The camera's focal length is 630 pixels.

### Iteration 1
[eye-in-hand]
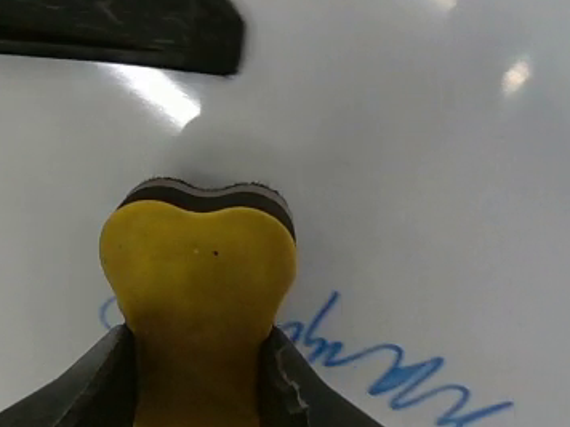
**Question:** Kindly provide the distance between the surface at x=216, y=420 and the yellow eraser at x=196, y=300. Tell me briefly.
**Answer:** Estimated: 1.2 inches.

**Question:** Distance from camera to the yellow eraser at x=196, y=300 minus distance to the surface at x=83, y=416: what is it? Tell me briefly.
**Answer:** by 1.5 inches

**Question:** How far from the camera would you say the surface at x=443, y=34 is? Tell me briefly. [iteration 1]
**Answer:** Maybe 5.6 inches.


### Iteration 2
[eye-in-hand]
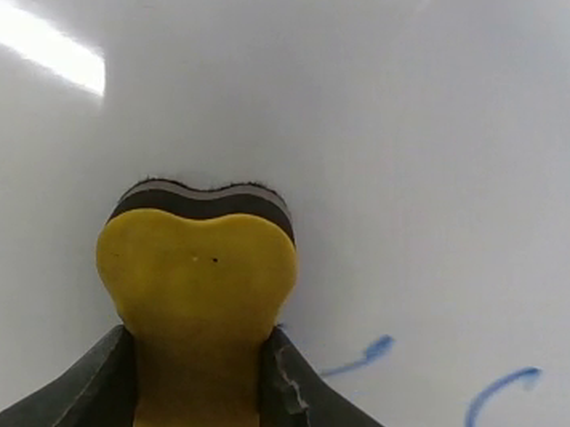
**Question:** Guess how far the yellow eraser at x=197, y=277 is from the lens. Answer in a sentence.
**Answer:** Its depth is about 4.9 inches.


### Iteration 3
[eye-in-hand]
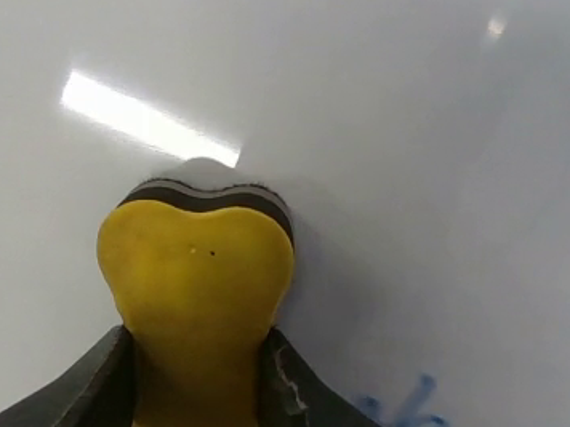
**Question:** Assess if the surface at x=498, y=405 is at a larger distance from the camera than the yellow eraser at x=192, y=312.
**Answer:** yep

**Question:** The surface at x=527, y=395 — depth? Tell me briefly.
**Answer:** 6.3 inches from the camera.

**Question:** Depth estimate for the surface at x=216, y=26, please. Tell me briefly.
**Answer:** Somewhere near 5.3 inches.


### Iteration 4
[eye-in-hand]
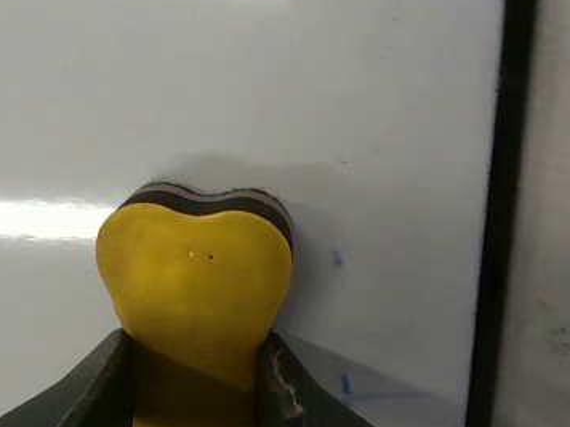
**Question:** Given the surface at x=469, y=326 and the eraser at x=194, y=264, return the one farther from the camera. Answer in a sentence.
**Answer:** The surface at x=469, y=326 is further away.

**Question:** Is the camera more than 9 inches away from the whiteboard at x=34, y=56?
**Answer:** nope

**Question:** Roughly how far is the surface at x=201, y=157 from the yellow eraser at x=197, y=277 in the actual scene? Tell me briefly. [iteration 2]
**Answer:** Looks like 1.0 inches.

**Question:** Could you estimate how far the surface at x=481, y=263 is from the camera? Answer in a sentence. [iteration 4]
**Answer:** I'd say 5.5 inches.

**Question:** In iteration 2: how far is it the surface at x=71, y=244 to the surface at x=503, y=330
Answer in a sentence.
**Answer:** The distance is about 4.2 inches.

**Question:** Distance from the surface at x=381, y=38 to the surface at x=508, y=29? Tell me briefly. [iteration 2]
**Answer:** approx 0.9 inches

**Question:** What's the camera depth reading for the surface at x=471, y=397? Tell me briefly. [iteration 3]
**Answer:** Around 6.4 inches.

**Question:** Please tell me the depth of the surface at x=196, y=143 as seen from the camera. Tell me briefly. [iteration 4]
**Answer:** Looks like 5.4 inches.

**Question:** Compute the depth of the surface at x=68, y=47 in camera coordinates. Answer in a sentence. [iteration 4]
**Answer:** I'd say 5.2 inches.

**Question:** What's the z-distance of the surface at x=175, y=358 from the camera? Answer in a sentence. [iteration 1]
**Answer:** The surface at x=175, y=358 sits about 5.2 inches away.

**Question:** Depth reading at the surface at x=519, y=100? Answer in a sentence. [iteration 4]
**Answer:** The surface at x=519, y=100 sits about 4.9 inches away.

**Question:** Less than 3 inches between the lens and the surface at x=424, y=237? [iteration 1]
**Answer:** nope

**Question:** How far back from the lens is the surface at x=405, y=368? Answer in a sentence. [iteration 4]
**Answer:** It's roughly 6.0 inches from the lens.

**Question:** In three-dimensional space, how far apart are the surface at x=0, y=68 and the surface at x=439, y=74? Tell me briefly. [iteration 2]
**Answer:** Approximately 3.3 inches.

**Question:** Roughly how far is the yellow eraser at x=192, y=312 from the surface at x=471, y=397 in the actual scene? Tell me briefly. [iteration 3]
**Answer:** Roughly 3.1 inches in a straight line.

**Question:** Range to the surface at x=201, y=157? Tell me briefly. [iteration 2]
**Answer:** Around 5.2 inches.

